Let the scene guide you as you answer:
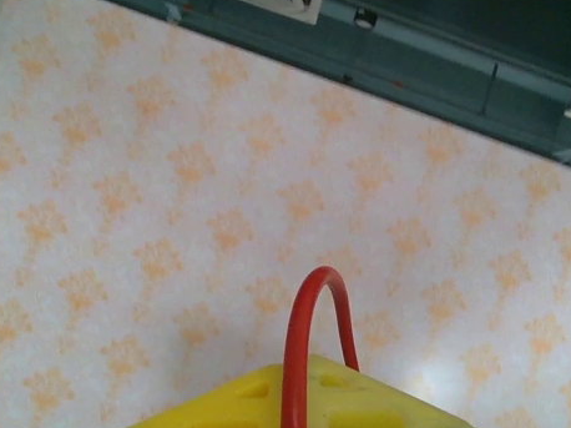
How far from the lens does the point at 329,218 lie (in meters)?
0.61

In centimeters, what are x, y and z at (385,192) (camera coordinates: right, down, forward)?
(12.6, -2.7, 61.4)

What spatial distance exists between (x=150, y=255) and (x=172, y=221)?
4.9 cm

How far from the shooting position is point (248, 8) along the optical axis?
290.4 cm

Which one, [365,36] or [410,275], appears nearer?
[410,275]

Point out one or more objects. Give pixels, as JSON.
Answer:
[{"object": "red cable", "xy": [297, 357]}]

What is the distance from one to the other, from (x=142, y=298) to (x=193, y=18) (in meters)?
2.65

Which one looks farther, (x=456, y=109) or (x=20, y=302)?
(x=456, y=109)

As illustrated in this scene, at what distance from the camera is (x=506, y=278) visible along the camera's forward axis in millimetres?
625

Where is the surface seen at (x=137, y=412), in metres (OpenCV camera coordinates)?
(-0.178, 0.239, 0.598)

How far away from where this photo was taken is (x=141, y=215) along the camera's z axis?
1.960 ft

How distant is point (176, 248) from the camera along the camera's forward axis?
60.0 cm

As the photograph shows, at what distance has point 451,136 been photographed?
61.5 cm

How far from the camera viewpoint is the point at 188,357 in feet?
1.97

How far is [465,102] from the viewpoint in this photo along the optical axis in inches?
117.89

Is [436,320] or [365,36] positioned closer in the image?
[436,320]

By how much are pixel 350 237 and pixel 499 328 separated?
22.7cm

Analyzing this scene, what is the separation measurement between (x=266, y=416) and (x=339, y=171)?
0.55 metres
